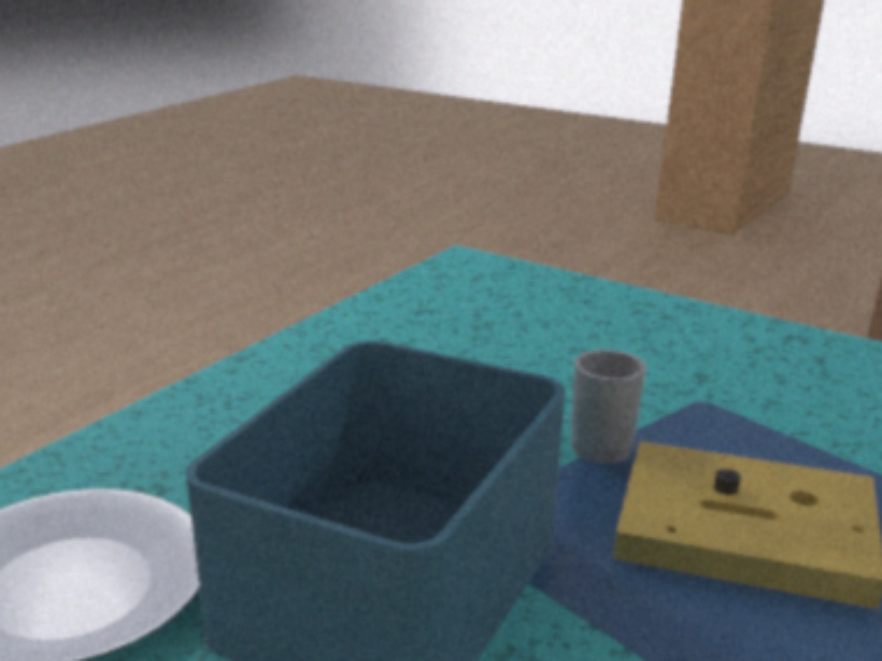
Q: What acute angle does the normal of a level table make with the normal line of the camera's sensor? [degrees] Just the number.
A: 66
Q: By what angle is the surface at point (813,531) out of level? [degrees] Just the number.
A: 0
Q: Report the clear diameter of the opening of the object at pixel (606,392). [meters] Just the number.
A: 0.055
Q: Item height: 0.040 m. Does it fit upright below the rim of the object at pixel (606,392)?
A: Yes.
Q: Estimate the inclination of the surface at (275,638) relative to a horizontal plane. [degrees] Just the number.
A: 90
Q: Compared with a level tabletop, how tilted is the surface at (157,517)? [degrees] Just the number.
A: 23
